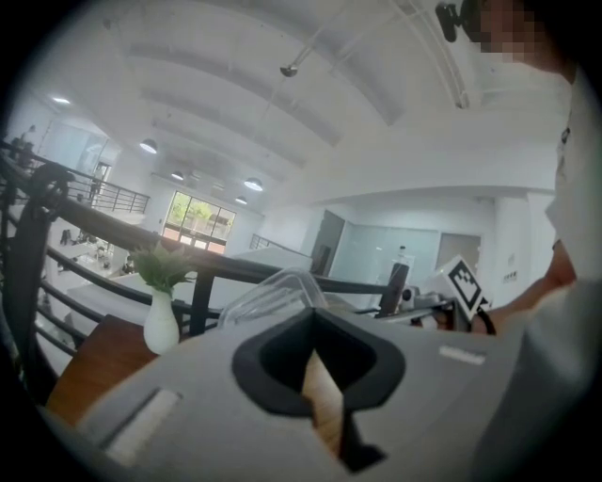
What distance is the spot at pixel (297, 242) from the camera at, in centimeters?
approx. 373.1 cm
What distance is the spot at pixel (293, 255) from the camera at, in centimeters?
approx. 241.4 cm
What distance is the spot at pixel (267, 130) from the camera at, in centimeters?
approx. 317.2 cm
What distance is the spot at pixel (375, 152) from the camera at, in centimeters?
approx. 203.5 cm
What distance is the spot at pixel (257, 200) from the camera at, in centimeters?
approx. 617.0 cm
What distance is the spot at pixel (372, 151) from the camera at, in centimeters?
approx. 211.1 cm
